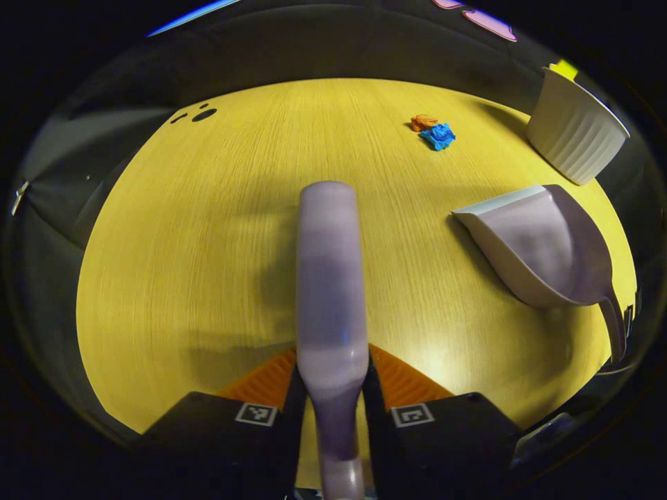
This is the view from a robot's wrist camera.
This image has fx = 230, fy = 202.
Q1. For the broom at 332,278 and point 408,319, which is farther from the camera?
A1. point 408,319

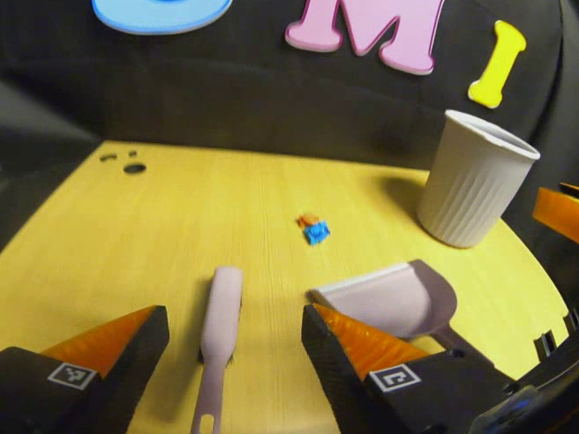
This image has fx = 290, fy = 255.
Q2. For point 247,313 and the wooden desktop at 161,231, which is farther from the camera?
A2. wooden desktop at 161,231

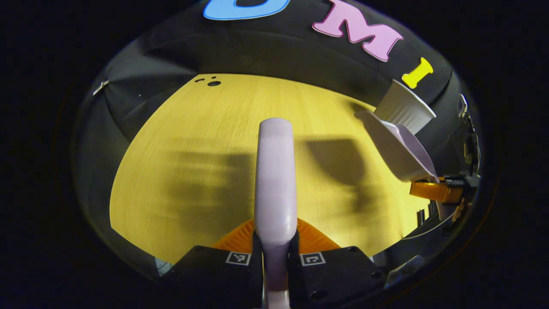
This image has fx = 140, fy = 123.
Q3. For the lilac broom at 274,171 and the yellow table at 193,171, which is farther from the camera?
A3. yellow table

